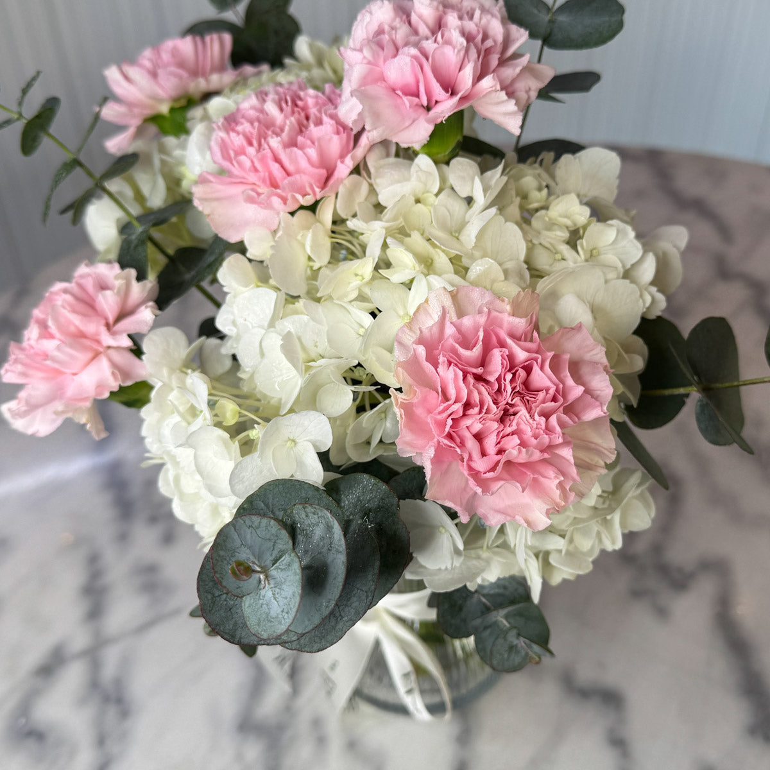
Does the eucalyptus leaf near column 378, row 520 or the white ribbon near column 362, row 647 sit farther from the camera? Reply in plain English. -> Seen from the camera, of the eucalyptus leaf near column 378, row 520 and the white ribbon near column 362, row 647 the further one is the white ribbon.
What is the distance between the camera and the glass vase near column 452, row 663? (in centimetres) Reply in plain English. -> From where the picture was taken, the glass vase near column 452, row 663 is about 54.8 cm away.
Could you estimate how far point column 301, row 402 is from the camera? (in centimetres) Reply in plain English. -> Point column 301, row 402 is at a depth of 40.4 cm.
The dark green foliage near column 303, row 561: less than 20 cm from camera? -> No.
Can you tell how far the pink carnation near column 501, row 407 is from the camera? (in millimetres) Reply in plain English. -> The z-distance from the camera to the pink carnation near column 501, row 407 is 372 mm.
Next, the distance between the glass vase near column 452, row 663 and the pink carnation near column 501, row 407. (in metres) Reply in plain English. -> A straight line from the glass vase near column 452, row 663 to the pink carnation near column 501, row 407 would be 0.214 m long.
